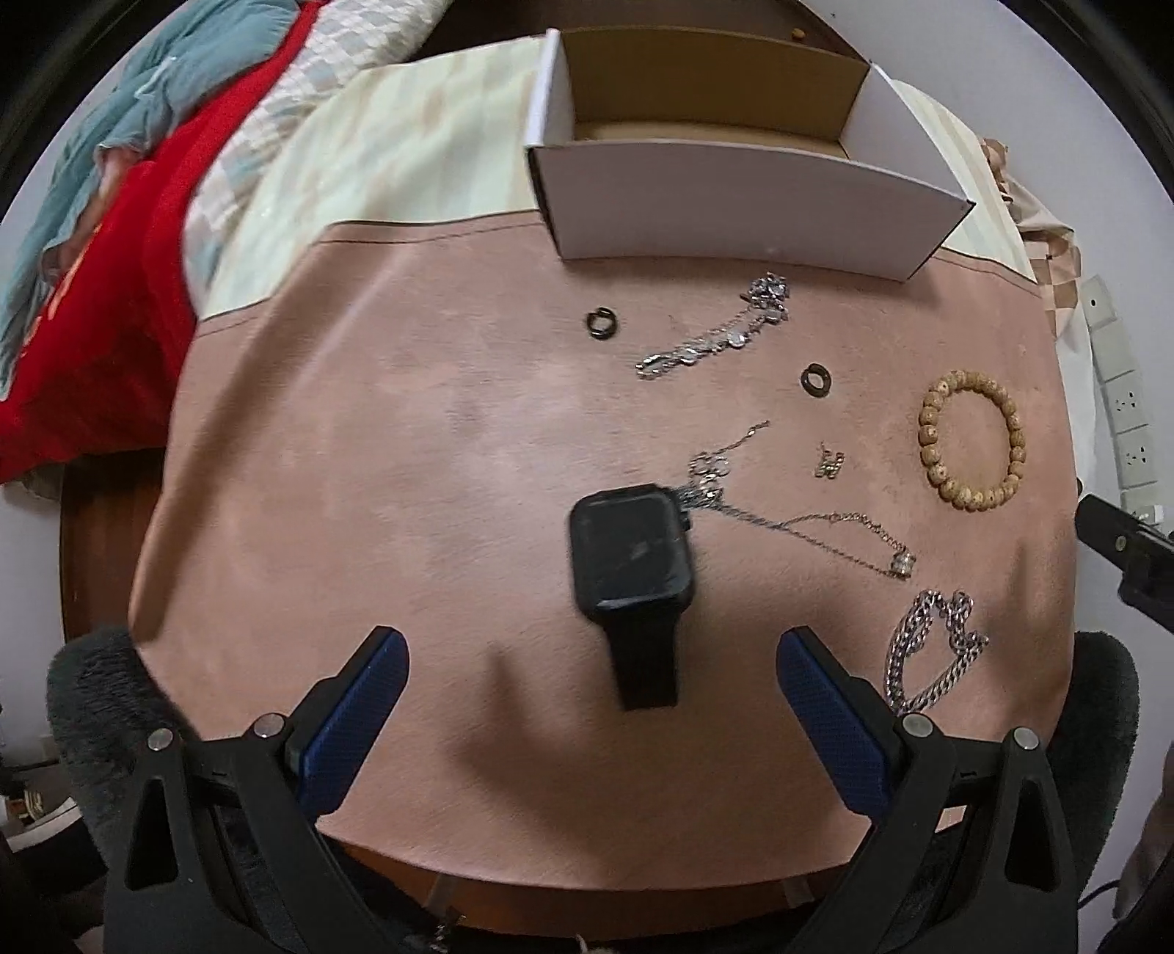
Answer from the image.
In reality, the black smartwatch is 3.3 cm wide.
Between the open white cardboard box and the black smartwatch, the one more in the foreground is the black smartwatch.
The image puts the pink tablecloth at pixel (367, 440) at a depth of 18.1 cm.
